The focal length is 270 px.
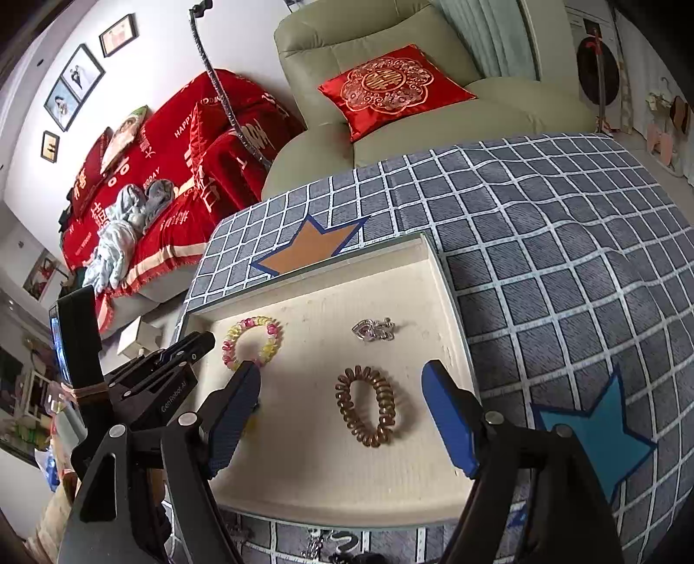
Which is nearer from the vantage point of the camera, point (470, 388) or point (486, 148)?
point (470, 388)

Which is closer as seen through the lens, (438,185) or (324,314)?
(324,314)

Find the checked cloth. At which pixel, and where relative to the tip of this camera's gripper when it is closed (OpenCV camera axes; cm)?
[564, 260], offset (19.7, -6.8, 4.2)

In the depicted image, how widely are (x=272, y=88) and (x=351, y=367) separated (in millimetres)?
1551

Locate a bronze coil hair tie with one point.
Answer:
(367, 406)

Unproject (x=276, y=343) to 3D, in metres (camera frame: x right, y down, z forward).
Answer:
(-0.060, 0.045, 0.249)

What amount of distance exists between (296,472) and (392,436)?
8.1cm

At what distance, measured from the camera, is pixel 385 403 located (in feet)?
0.541

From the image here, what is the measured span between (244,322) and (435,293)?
194 mm

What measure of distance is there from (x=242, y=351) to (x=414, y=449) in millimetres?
192

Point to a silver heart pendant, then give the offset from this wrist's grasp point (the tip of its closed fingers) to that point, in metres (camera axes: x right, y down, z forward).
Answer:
(373, 330), offset (0.026, -0.009, 0.084)

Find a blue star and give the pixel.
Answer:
(599, 434)

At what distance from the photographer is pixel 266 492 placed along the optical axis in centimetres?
17.1

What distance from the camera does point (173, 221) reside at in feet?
3.115

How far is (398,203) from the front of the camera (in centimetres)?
29.4

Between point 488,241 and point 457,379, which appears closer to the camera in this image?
point 457,379

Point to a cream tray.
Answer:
[447, 282]

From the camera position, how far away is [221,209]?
808 millimetres

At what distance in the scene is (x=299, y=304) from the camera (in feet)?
0.869

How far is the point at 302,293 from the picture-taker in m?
0.267

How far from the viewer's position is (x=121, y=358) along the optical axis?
138.0 centimetres

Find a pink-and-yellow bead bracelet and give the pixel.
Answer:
(271, 343)

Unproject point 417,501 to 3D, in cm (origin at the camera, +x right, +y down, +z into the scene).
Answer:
(5.1, 13.5, 13.2)
